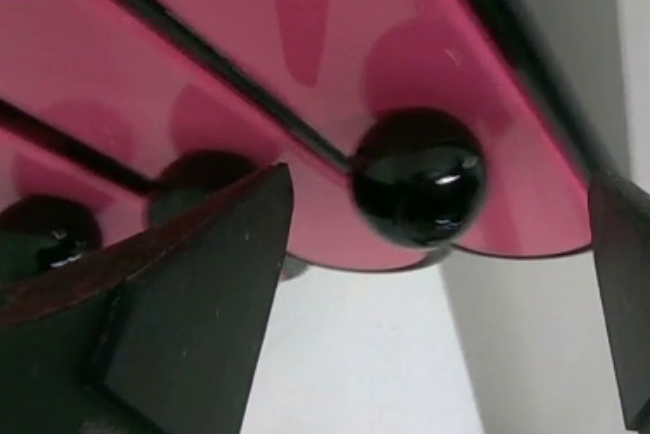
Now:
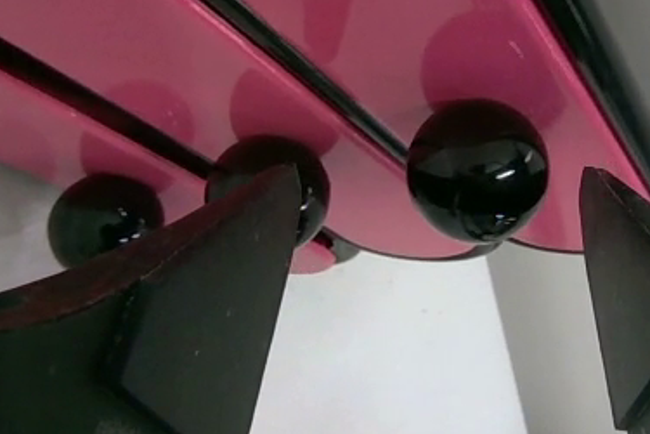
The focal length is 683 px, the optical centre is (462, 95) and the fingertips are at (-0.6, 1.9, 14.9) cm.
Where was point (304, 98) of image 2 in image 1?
[244, 111]
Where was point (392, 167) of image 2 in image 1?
[334, 178]
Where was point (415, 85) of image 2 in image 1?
[355, 96]
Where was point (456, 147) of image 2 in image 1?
[397, 154]
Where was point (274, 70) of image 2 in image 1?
[213, 84]
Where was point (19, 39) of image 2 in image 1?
out of view
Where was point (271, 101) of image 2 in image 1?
[212, 116]
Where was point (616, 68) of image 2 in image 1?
[553, 75]
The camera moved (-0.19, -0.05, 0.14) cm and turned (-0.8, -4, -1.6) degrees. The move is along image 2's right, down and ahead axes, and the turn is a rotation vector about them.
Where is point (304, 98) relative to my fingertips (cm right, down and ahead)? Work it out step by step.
Same point in image 1: (244, 111)
Lens distortion: small
Corrected for the turn = (244, 111) rotated by (0.8, 4, 1.6) degrees = (295, 96)
Parallax in x = 295 - 304 = -9 px, too small to triangulate
Depth ~ 15.0 cm
Right of the camera = (x - centre x) * depth / focal length = (304 - 462) * 15.0 / 683 = -3.5 cm
Down from the camera = (y - centre y) * depth / focal length = (98 - 95) * 15.0 / 683 = 0.1 cm
Offset = (right, down, depth) - fingertips = (-3.5, 0.1, 15.0) - (-0.6, 1.9, 14.9) = (-2.9, -1.8, 0.1) cm
Between the fingers? maybe
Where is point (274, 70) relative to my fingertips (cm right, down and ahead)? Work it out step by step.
Same point in image 1: (213, 84)
Lens distortion: small
Corrected for the turn = (213, 84) rotated by (0.8, 4, 1.6) degrees = (266, 69)
Parallax in x = 266 - 274 = -8 px, too small to triangulate
Depth ~ 14.1 cm
Right of the camera = (x - centre x) * depth / focal length = (274 - 462) * 14.1 / 683 = -3.9 cm
Down from the camera = (y - centre y) * depth / focal length = (70 - 95) * 14.1 / 683 = -0.5 cm
Offset = (right, down, depth) - fingertips = (-3.9, -0.5, 14.1) - (-0.6, 1.9, 14.9) = (-3.3, -2.4, -0.8) cm
Between the fingers? no
